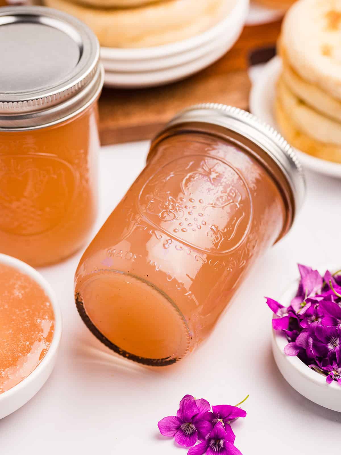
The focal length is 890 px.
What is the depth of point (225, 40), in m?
0.498
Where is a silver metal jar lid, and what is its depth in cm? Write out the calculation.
Location: (252, 134)
Edges: (197, 104), (304, 179)
Size in pixels = √((304 − 197)² + (179 − 104)²) = 131 px
Actual size ≈ 6.0 cm
Distance = focal length × actual size ÷ size in pixels = 890 × 6.0 ÷ 131 = 40.8 cm
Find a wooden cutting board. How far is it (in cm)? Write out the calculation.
Location: (183, 93)
Edges: (99, 132), (278, 35)
Size in pixels = √((278 − 99)² + (132 − 35)²) = 204 px
Actual size ≈ 11.8 cm
Distance = focal length × actual size ÷ size in pixels = 890 × 11.8 ÷ 204 = 51.5 cm
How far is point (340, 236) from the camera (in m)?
0.459
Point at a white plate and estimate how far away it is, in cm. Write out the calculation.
Location: (165, 72)
Edges: (106, 86), (237, 38)
Size in pixels = √((237 − 106)² + (86 − 38)²) = 140 px
Actual size ≈ 7.7 cm
Distance = focal length × actual size ÷ size in pixels = 890 × 7.7 ÷ 140 = 49.0 cm
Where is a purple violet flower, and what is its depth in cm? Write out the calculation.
Location: (187, 422)
Edges: (168, 436), (209, 404)
Size in pixels = √((209 − 168)² + (436 − 404)²) = 52 px
Actual size ≈ 2.2 cm
Distance = focal length × actual size ÷ size in pixels = 890 × 2.2 ÷ 52 = 37.7 cm
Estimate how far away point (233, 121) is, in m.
0.406
